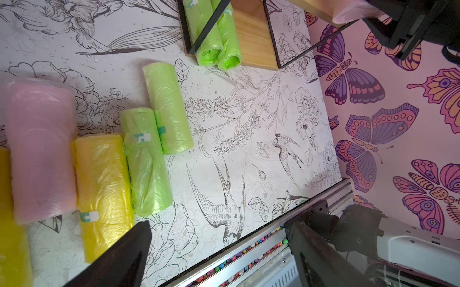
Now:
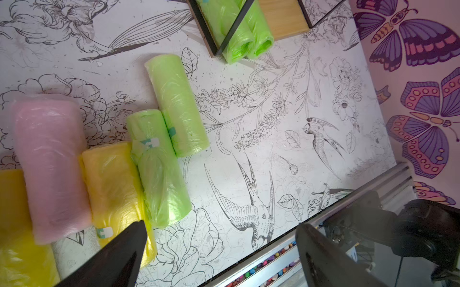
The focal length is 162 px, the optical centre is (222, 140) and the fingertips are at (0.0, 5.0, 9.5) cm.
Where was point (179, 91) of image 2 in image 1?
[171, 95]
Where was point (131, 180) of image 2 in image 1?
[121, 169]
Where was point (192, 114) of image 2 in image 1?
[181, 117]
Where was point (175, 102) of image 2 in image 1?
[168, 104]
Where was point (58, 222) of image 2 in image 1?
[43, 203]
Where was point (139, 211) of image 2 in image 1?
[126, 199]
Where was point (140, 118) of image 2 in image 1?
[135, 114]
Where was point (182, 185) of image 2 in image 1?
[166, 179]
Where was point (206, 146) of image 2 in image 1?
[190, 146]
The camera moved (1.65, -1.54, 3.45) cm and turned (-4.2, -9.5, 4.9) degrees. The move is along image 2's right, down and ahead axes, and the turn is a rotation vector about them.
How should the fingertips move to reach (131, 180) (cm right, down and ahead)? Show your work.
Match in image 1: (121, 169)
Lens distortion: small
Corrected for the turn = (121, 169) rotated by (4.2, 9.5, -4.9) degrees = (158, 162)
Parallax in x = 158 − 131 = 27 px
Pixels from centre = 158 − 222 = -64 px
Depth = (focal length × move right − pixels from centre × move ahead) / parallax = (162 × 1.65 − (-64) × 3.45) / 27 = (267.3 − (-220.8)) / 27 = 488.1 / 27 = 18.1 cm
Right of the camera ≈ -10.2 cm
Down from the camera ≈ 4.2 cm
Offset = (right, down, depth) − fingertips = (-10.2, 4.2, 18.1) − (0.0, 5.0, 9.5) = (-10.2, -0.8, 8.6) cm
Between the fingers? no
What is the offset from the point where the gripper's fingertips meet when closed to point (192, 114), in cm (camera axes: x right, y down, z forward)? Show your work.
Match in image 1: (181, 117)
Lens distortion: small
Corrected for the turn = (181, 117) rotated by (4.2, 9.5, -4.9) degrees = (206, 108)
Parallax in x = 206 − 192 = 14 px
Pixels from centre = 206 − 222 = -16 px
Depth = (focal length × move right − pixels from centre × move ahead) / parallax = (162 × 1.65 − (-16) × 3.45) / 14 = (267.3 − (-55.2)) / 14 = 322.5 / 14 = 23.0 cm
Right of the camera ≈ -4.3 cm
Down from the camera ≈ -3.5 cm
Offset = (right, down, depth) − fingertips = (-4.3, -3.5, 23.0) − (0.0, 5.0, 9.5) = (-4.3, -8.5, 13.5) cm
Between the fingers? no
